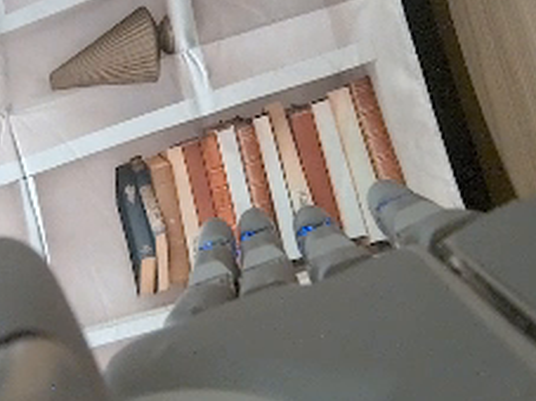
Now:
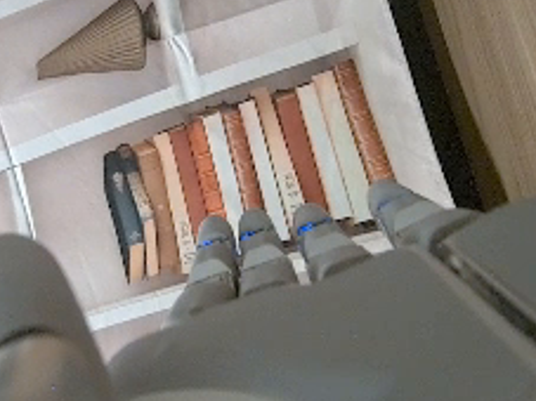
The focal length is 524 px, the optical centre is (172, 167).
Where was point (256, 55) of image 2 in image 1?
[271, 70]
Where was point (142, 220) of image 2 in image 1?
[154, 234]
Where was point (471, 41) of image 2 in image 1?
[489, 61]
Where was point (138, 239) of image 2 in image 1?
[149, 253]
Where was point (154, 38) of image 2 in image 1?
[168, 52]
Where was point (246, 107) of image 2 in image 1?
[261, 122]
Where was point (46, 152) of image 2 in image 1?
[57, 163]
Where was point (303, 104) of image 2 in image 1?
[318, 121]
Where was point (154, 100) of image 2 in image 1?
[167, 113]
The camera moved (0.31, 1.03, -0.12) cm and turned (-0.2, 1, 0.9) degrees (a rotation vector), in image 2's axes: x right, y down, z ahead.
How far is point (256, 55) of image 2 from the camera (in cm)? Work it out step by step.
In image 1: (271, 70)
Lens distortion: small, but non-square pixels can throw off triangulation
Depth by eye ≈ 48.3 cm
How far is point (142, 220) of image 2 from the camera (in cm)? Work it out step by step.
In image 1: (154, 234)
Lens distortion: small, but non-square pixels can throw off triangulation
Depth by eye ≈ 50.1 cm
